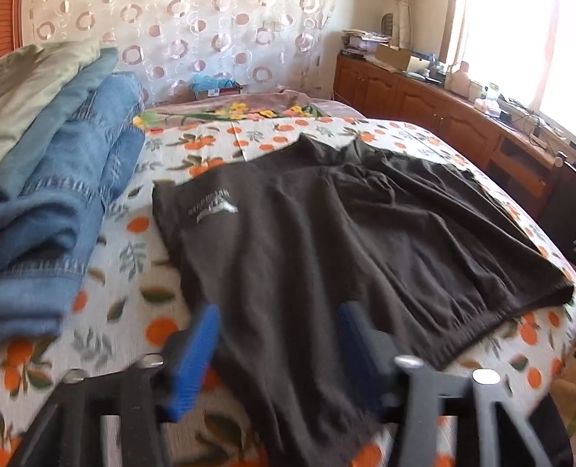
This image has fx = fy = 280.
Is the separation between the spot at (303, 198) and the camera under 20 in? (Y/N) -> Y
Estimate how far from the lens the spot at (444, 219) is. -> Approximately 255 mm
